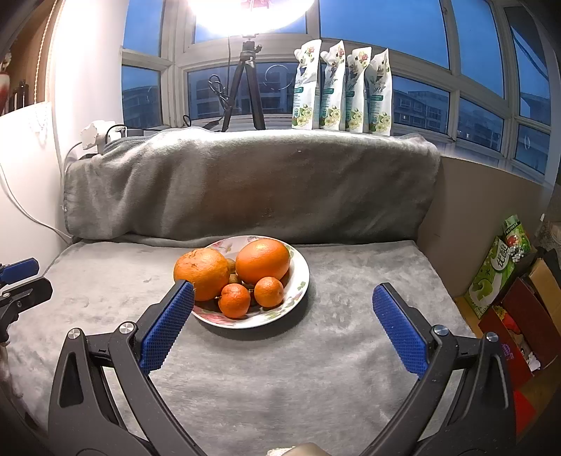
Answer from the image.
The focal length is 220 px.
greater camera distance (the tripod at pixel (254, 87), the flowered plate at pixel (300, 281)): The tripod.
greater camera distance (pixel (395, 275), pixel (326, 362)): Pixel (395, 275).
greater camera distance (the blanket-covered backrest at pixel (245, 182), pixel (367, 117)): Pixel (367, 117).
